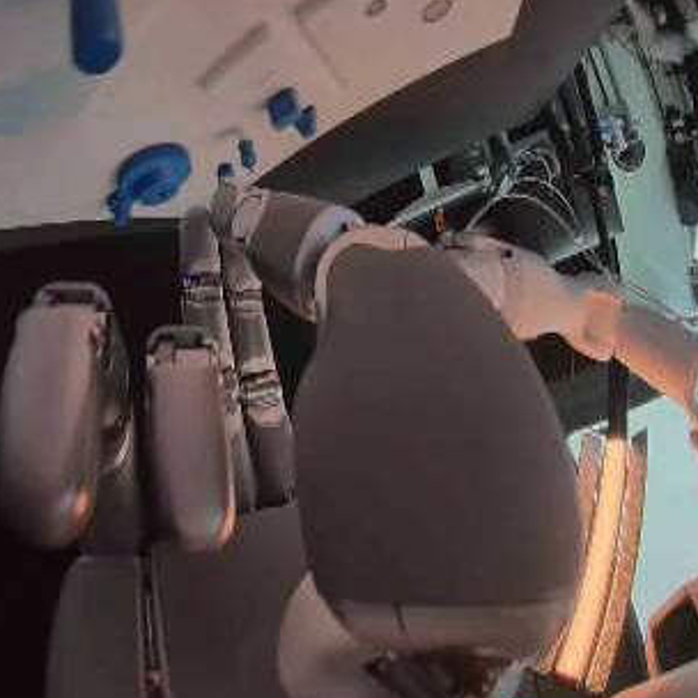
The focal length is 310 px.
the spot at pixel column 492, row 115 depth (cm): 46.0
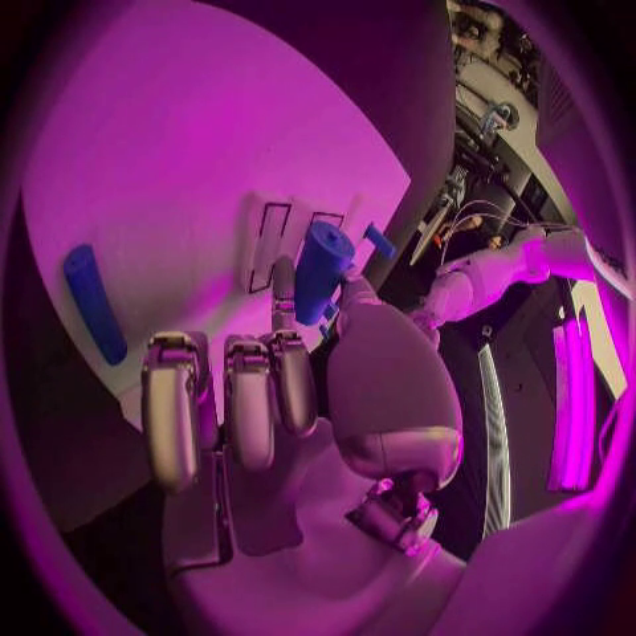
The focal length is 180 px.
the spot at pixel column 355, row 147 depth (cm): 11.9
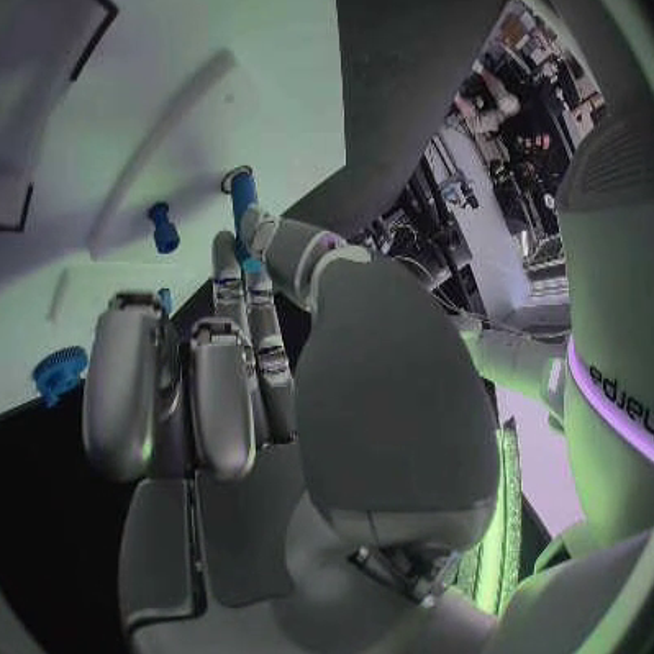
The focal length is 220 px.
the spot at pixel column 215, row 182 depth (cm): 11.0
